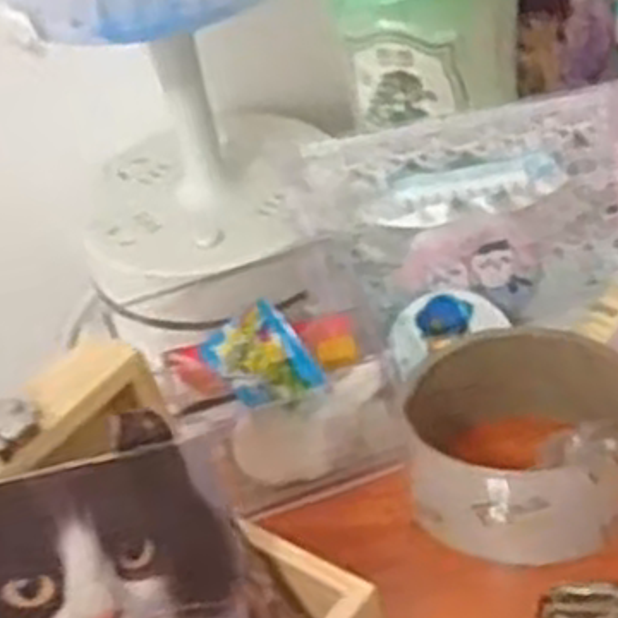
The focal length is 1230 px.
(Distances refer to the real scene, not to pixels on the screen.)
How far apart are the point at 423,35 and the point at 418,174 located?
59 millimetres

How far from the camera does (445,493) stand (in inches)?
18.07

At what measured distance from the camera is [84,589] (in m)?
0.380

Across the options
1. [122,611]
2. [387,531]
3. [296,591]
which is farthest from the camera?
[387,531]

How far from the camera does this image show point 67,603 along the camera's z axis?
37.6 cm

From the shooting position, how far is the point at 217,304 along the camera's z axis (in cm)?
54.2

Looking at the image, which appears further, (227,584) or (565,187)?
(565,187)

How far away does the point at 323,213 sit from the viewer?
52.6 cm

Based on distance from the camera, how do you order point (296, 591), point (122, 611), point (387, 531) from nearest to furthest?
point (122, 611) < point (296, 591) < point (387, 531)

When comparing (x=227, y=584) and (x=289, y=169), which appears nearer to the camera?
(x=227, y=584)

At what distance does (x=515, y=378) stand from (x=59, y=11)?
22.1 centimetres

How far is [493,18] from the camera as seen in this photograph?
19.56 inches

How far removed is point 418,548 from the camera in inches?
18.98

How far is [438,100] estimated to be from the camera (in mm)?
503

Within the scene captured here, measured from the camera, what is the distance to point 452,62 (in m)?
0.491

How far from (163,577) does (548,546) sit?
14.4 centimetres

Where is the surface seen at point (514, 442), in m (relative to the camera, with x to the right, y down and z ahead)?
(0.086, 0.056, 0.512)

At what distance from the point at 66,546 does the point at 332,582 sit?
92 millimetres

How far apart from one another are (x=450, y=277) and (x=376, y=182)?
0.055 metres

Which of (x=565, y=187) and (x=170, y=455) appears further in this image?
(x=565, y=187)

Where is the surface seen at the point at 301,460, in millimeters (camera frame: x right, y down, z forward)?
(-3, 62, 505)

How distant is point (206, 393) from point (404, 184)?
12.0 centimetres

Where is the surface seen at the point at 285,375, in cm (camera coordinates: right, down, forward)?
(-0.9, 2.7, 50.7)
